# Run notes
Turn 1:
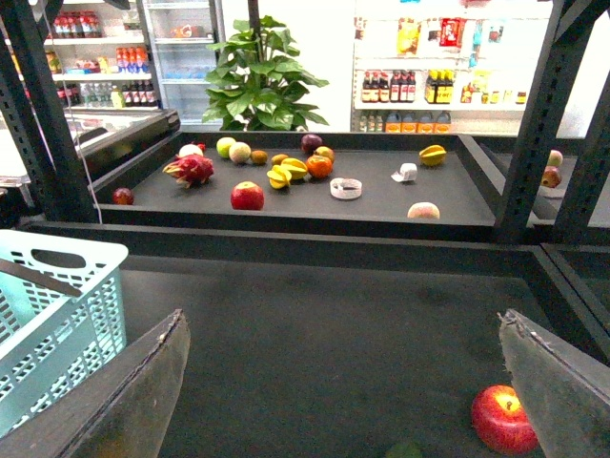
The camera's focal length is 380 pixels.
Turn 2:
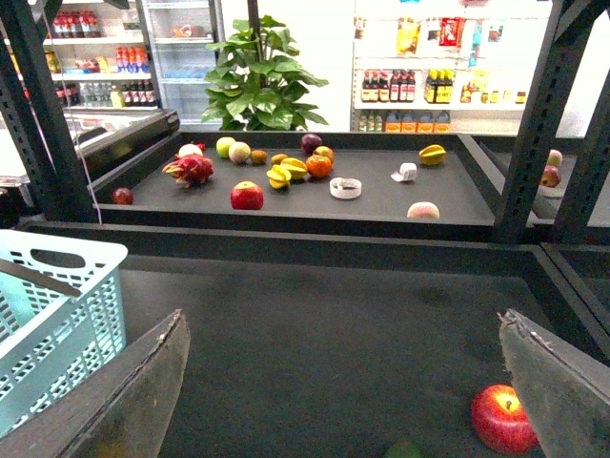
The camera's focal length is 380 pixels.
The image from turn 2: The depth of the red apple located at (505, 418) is 46.5cm.
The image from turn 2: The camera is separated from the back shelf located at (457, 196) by 113.1cm.
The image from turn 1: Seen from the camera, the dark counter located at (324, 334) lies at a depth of 67.1cm.
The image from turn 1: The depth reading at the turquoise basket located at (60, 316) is 44.8cm.
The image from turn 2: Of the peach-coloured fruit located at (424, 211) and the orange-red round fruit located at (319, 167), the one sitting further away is the orange-red round fruit.
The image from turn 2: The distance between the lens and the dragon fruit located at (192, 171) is 119.7cm.
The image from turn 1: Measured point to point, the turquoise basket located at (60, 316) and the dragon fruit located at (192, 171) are 80.8cm apart.
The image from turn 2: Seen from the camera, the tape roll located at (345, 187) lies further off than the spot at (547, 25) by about 54.5cm.
